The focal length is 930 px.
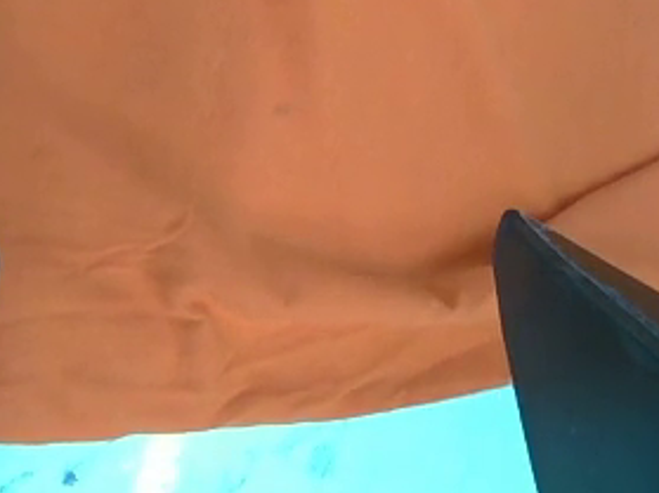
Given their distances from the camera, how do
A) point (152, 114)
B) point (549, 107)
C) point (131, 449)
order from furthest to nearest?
point (549, 107) → point (131, 449) → point (152, 114)

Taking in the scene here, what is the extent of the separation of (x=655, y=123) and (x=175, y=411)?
0.853 feet

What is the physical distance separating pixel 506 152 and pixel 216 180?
0.130 meters

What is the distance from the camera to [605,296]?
0.364 feet

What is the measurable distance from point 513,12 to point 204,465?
19.4 cm

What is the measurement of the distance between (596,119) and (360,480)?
17.4 centimetres

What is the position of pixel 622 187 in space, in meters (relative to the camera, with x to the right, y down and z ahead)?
(0.124, -0.026, 0.407)

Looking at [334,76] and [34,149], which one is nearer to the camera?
[34,149]

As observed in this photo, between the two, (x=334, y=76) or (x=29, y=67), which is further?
(x=334, y=76)

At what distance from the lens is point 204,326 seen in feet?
0.902

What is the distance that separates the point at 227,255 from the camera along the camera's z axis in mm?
277

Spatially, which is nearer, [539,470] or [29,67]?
[539,470]

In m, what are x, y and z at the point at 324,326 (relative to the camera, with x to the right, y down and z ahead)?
(-0.002, 0.025, 0.306)

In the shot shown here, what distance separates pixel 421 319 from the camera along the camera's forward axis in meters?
0.317

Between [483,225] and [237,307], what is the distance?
0.114 metres

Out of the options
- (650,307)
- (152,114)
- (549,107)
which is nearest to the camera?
(650,307)

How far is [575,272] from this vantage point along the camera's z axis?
12.0 centimetres

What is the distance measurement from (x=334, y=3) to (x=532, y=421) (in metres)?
0.181

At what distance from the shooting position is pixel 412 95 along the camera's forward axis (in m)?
0.314

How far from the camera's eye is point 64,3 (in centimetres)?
22.8

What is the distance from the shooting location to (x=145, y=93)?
24.8 cm

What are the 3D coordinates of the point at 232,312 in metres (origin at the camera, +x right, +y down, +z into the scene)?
(-0.029, 0.019, 0.280)

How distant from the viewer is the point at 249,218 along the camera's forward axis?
0.281m
